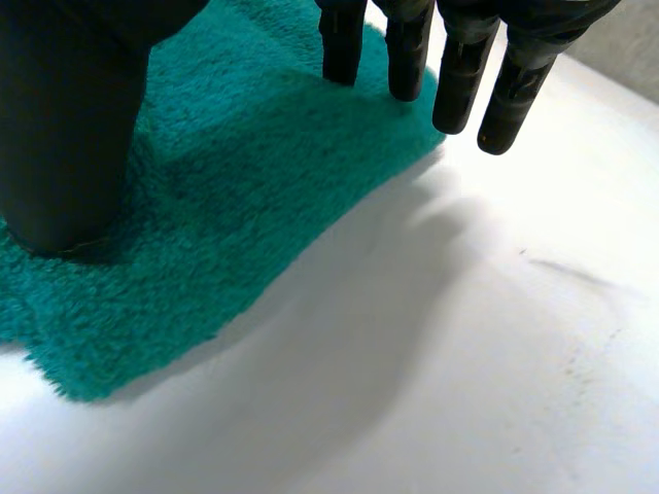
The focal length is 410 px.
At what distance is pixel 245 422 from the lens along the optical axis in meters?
0.102

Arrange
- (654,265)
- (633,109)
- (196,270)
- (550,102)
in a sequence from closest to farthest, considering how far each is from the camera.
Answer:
(196,270)
(654,265)
(550,102)
(633,109)

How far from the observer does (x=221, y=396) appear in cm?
10.4

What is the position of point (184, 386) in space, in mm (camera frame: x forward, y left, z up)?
(103, 36, -37)

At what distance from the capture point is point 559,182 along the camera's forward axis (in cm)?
25.6

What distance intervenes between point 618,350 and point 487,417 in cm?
7.9

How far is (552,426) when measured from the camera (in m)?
0.128

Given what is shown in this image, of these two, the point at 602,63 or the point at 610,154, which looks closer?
the point at 610,154

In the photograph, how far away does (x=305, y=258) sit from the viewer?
0.475 feet

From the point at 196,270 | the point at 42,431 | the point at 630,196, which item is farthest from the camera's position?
the point at 630,196

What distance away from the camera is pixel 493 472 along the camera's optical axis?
11.1 cm

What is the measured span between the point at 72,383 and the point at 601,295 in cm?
20.8

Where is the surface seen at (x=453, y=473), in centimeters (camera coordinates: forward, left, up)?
(10.8, -3.4, -6.2)

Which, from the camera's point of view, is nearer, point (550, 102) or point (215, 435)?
point (215, 435)

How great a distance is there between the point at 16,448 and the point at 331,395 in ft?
0.239

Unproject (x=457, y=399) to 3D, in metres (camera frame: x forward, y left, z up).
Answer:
(0.125, -0.041, -0.048)

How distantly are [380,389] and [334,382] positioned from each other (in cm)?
1.4

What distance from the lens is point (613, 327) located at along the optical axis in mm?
171

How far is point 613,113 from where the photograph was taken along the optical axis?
41.9cm

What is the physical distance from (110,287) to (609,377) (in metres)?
0.174

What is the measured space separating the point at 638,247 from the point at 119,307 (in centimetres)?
26.2

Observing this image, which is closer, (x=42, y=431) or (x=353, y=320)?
(x=42, y=431)

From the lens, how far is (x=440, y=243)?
176mm
